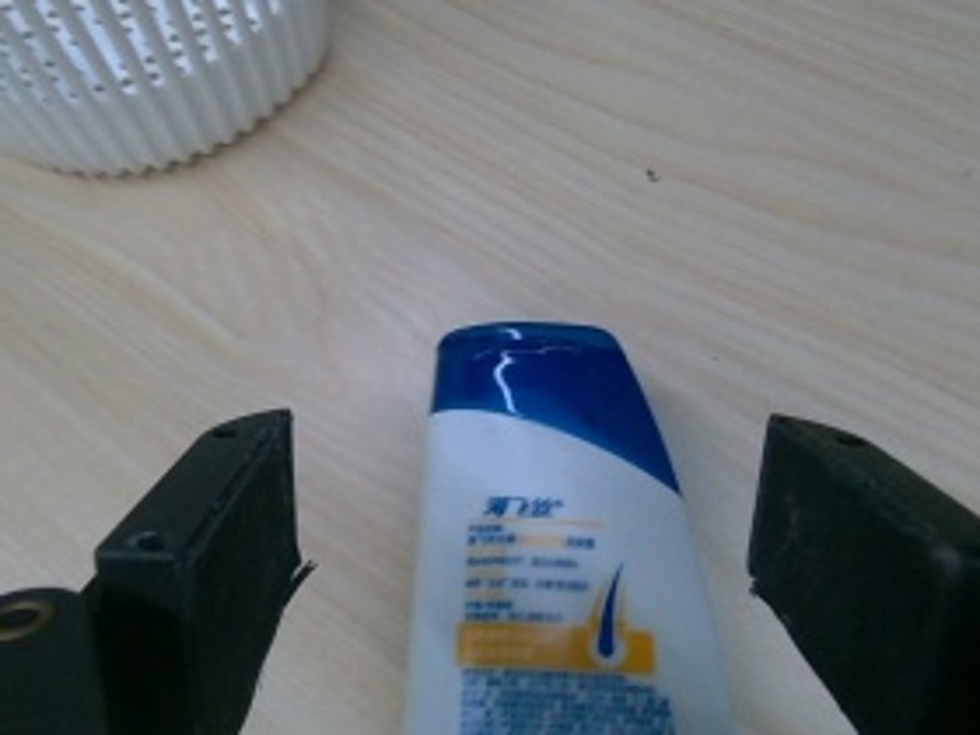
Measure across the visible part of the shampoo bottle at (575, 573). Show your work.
True size ≈ 5.4 cm
Opposite edges: (418, 573), (701, 573)
Apparent size = 701 − 418 = 283 px
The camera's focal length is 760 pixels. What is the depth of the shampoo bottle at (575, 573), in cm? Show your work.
Distance from the camera = focal length × true size ÷ apparent size = 760 × 5.4 ÷ 283 = 14.5 cm
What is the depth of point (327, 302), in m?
0.208
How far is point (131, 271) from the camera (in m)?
0.218
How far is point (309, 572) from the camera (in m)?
0.176
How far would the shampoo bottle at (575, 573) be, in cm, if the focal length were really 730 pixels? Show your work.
Distance from the camera = focal length × true size ÷ apparent size = 730 × 5.4 ÷ 283 = 13.9 cm
